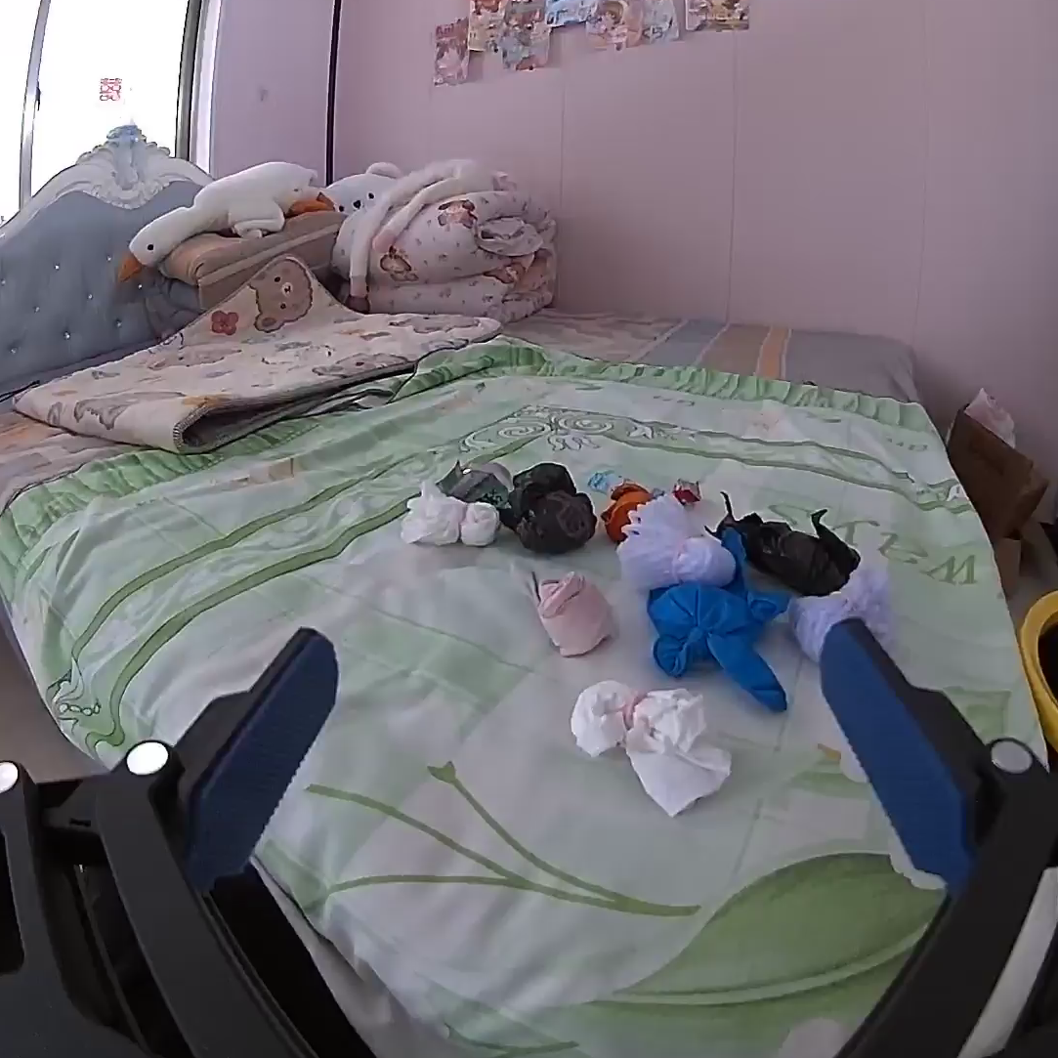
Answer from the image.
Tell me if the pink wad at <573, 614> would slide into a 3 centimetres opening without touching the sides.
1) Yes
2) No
2) No
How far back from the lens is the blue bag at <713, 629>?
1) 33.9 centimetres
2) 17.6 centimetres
1) 33.9 centimetres
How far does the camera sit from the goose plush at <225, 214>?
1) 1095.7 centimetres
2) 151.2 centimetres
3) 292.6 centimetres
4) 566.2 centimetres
2) 151.2 centimetres
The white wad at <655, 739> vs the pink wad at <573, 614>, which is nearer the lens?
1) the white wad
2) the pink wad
1) the white wad
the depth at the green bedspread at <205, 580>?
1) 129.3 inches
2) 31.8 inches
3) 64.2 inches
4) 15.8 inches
4) 15.8 inches
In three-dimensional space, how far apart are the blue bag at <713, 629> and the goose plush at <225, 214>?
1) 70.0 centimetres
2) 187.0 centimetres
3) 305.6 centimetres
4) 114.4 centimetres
2) 187.0 centimetres
